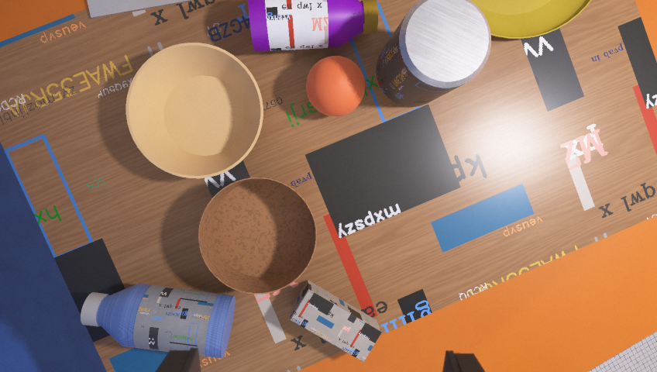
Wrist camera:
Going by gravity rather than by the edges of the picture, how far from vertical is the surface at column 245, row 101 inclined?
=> 30 degrees
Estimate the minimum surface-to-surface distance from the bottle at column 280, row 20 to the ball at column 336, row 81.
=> 10mm
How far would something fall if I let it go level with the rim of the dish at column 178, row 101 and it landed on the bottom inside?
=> 35mm
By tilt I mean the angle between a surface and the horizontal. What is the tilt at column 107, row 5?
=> 0 degrees
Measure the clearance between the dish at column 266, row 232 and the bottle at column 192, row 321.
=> 14mm
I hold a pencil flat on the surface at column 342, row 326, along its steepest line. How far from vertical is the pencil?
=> 90 degrees
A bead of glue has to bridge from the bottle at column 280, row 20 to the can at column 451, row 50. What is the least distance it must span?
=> 15mm
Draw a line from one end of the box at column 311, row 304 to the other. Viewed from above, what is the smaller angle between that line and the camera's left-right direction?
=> 31 degrees
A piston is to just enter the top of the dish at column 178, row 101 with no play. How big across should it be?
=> 119mm
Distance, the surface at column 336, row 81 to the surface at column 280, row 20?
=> 74mm
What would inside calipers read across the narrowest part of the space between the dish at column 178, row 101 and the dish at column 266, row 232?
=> 12mm
